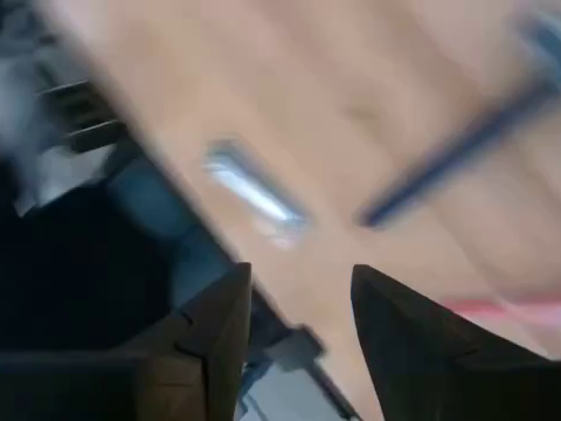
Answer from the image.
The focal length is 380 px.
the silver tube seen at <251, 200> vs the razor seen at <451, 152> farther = The silver tube.
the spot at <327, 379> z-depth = 0.28 meters.
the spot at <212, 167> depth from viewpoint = 0.25 meters.
